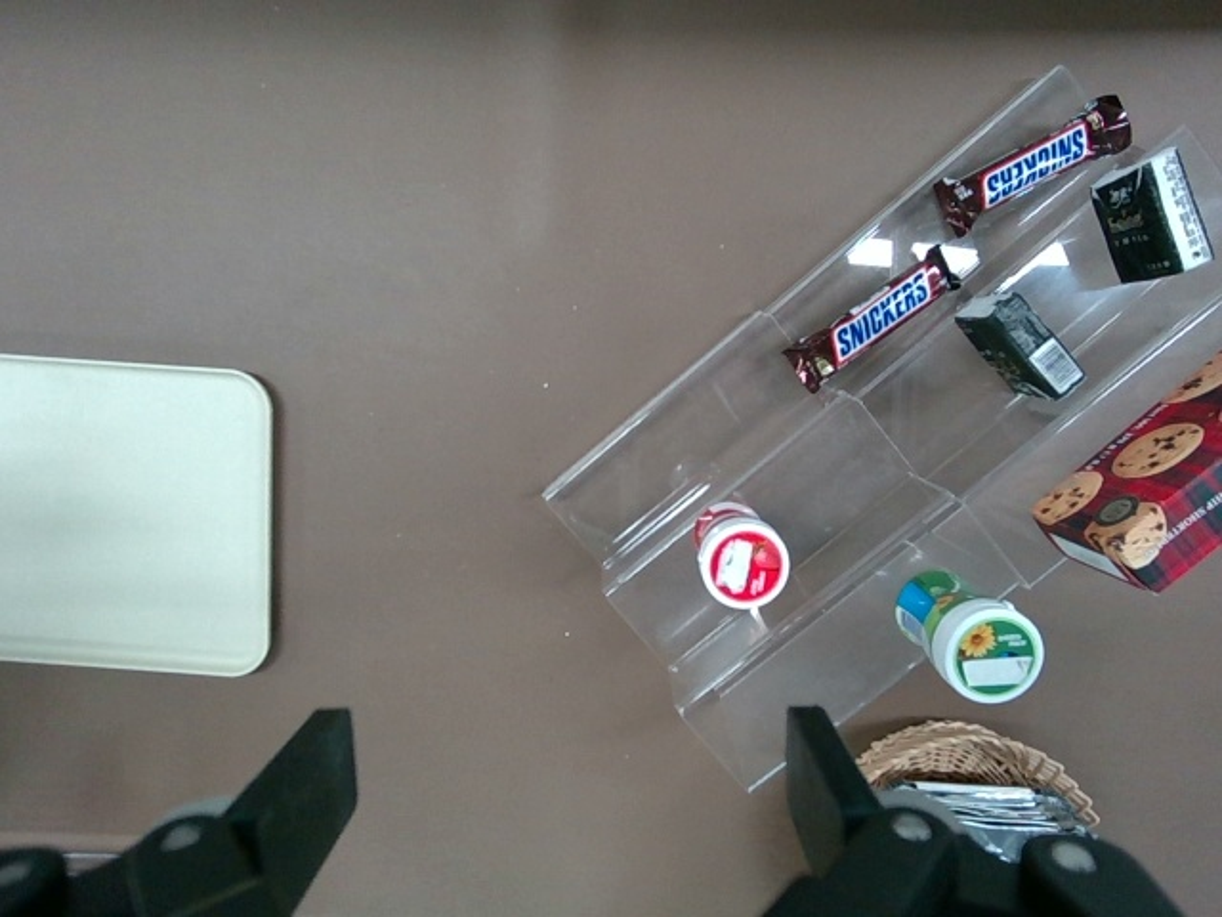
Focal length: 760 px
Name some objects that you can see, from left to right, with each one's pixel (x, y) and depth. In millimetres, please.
chocolate bar: [820, 356], 526 mm
clear plastic organizer tray: [915, 457], 599 mm
round wicker basket: [946, 751], 592 mm
white green plastic jar: [986, 648], 377 mm
chocolate bar: [1003, 329], 483 mm

